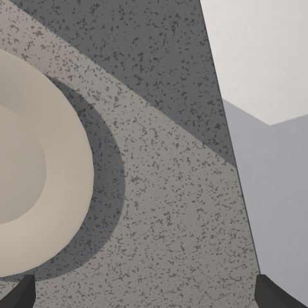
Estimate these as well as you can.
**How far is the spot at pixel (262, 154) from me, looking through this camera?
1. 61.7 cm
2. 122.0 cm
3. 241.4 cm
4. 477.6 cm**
2.

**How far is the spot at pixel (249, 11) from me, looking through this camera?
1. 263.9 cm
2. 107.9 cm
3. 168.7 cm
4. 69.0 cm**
2.

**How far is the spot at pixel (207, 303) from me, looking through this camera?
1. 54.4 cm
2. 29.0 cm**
2.

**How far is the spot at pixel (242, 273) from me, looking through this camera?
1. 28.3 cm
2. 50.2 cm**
1.

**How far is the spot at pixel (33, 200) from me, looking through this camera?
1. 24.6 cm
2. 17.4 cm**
1.

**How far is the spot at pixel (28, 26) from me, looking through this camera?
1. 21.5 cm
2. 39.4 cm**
1.

